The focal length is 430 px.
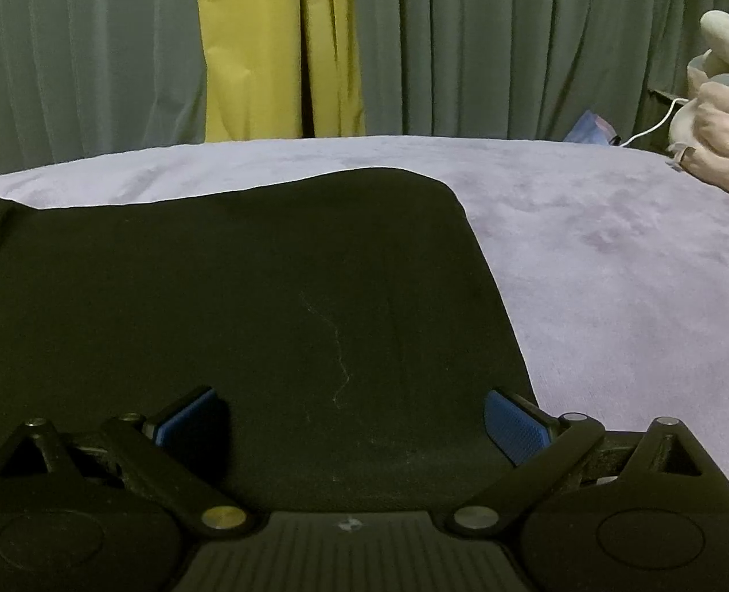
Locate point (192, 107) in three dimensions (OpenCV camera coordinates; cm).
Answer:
(-41.0, -45.3, 89.4)

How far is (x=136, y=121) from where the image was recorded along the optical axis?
0.95 metres

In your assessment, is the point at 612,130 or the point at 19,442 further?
the point at 612,130

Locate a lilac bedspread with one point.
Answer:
[632,271]

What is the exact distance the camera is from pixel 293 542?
0.05 meters

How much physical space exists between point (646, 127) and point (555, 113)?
0.973 feet

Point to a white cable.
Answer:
[654,128]

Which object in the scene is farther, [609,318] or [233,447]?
[609,318]

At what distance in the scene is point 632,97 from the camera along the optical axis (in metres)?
0.98

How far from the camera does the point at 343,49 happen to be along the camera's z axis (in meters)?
0.91

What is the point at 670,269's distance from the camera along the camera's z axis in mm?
229

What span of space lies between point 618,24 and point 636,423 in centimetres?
125.0

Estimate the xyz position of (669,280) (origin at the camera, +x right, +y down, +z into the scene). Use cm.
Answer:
(19.5, -1.0, 22.1)

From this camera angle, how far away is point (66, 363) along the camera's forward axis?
141 mm

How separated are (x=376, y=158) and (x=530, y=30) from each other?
35.06 inches

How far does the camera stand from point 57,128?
961 millimetres

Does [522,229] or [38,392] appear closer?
[38,392]

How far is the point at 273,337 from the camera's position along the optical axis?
0.15 meters

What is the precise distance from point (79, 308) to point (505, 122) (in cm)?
113.7

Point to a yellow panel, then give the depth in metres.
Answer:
[276, 18], 0.791 metres
